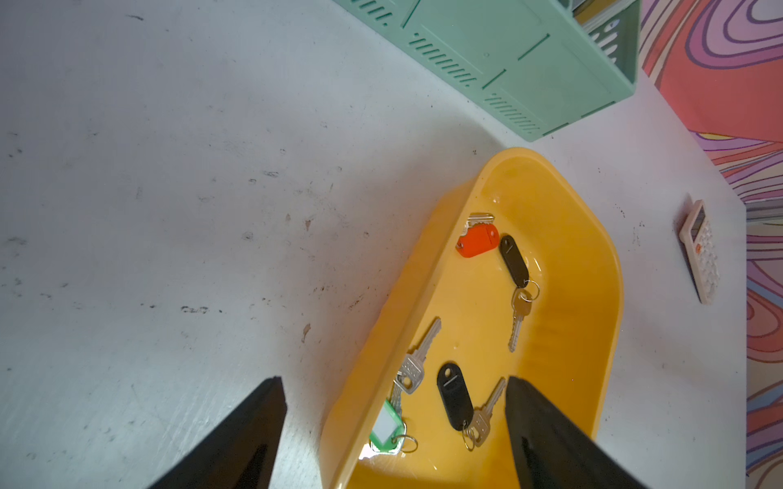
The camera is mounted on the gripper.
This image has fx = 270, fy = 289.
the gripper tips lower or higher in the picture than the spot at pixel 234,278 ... Lower
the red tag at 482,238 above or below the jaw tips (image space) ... Above
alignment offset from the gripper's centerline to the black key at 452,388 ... Right by 4.6 cm, then down by 9.8 cm
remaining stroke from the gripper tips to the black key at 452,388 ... 7.5 cm
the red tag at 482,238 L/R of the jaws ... Right
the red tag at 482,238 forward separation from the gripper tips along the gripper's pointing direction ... 14.4 cm
